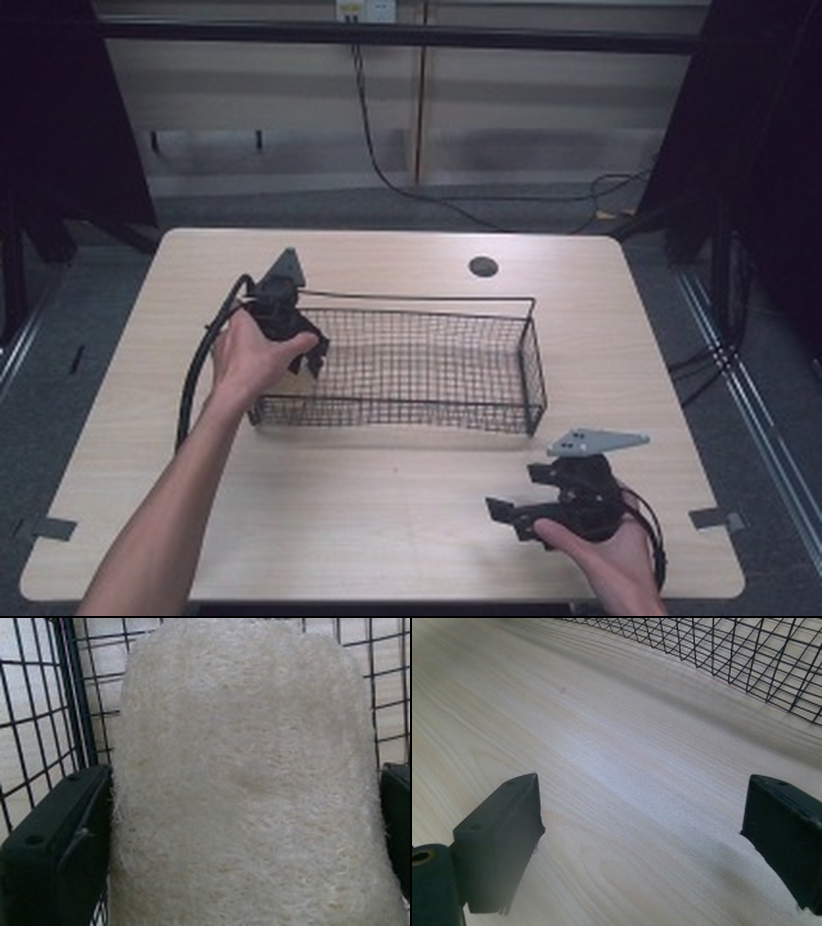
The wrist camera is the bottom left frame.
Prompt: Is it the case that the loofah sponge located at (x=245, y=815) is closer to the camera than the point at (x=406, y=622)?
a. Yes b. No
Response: a

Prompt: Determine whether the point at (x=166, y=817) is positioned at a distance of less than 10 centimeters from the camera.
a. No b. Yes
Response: b

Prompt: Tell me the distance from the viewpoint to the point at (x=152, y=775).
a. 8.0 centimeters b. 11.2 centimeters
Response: a

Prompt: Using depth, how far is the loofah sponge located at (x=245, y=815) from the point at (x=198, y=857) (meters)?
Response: 0.012 meters.

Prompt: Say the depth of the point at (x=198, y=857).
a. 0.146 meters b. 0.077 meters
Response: b

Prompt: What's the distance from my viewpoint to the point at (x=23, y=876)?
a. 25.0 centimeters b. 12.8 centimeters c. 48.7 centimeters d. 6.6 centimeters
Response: d

